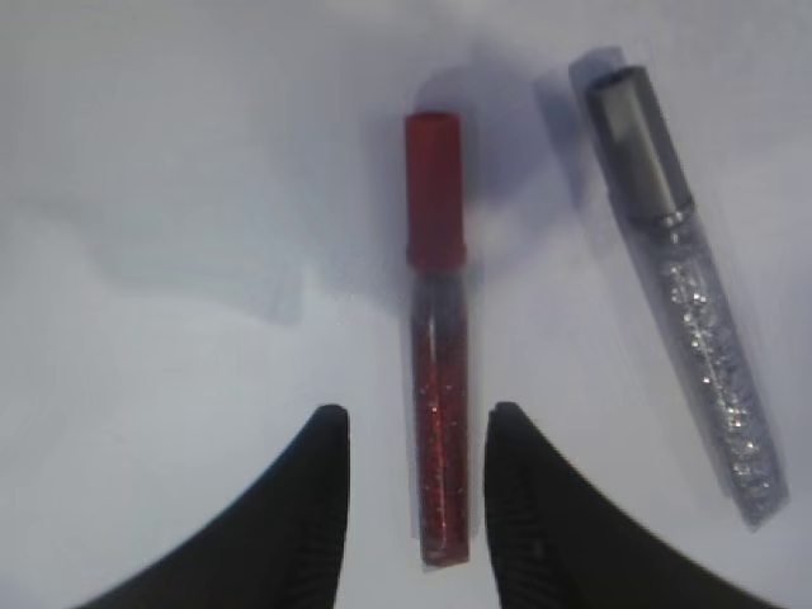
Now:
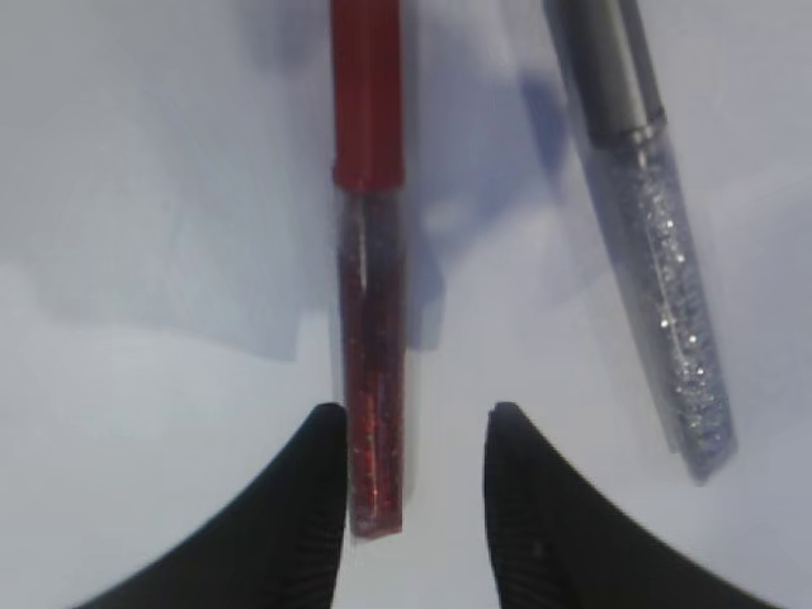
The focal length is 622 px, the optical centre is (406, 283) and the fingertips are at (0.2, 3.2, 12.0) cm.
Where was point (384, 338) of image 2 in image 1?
[450, 392]
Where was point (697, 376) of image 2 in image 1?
[740, 428]
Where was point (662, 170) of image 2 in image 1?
[693, 248]
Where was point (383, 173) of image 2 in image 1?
[447, 253]
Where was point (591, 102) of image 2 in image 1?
[627, 194]
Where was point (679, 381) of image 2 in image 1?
[724, 432]
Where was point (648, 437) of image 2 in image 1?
[702, 482]
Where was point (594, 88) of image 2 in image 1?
[629, 183]
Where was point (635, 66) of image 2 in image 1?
[661, 164]
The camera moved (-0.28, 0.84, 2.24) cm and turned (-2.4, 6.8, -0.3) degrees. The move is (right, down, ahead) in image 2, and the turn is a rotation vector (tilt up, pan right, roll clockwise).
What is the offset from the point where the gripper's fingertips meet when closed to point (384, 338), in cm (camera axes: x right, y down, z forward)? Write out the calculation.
Same point in image 1: (450, 392)
Lens distortion: small
Corrected for the turn = (450, 392) rotated by (2.4, -6.8, 0.3) degrees = (376, 365)
Disparity in y = 365 - 338 = 27 px
Pixels from centre = 365 - 283 = 82 px
Depth = (focal length * move down - pixels from centre * move ahead) / disparity = (622 * 0.84 - 82 * 2.24) / 27 = (522.48 - 183.68) / 27 = 338.8 / 27 = 12.5 cm
Right of the camera = (x - centre x) * depth / focal length = (384 - 406) * 12.5 / 622 = -0.4 cm
Down from the camera = (y - centre y) * depth / focal length = (338 - 283) * 12.5 / 622 = 1.1 cm
From the fingertips = (right, down, depth) - fingertips = (-0.4, 1.1, 12.5) - (0.2, 3.2, 12.0) = (-0.6, -2.1, 0.5) cm
Is that point where the fingertips would close? maybe
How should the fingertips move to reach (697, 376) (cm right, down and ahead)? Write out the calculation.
Same point in image 1: (740, 428)
Lens distortion: small
Corrected for the turn = (740, 428) rotated by (2.4, -6.8, 0.3) degrees = (647, 395)
Disparity in x = 647 - 697 = -50 px
Pixels from centre = 647 - 406 = 241 px
Depth = (focal length * move right - pixels from centre * move ahead) / disparity = (622 * (-0.28) - 241 * 2.24) / (-50) = (-174.16 - 539.84) / (-50) = -714 / (-50) = 14.3 cm
Right of the camera = (x - centre x) * depth / focal length = (697 - 406) * 14.3 / 622 = 6.7 cm
Down from the camera = (y - centre y) * depth / focal length = (376 - 283) * 14.3 / 622 = 2.1 cm
From the fingertips = (right, down, depth) - fingertips = (6.7, 2.1, 14.3) - (0.2, 3.2, 12.0) = (6.5, -1.1, 2.3) cm
Is that point where the fingertips would close? no
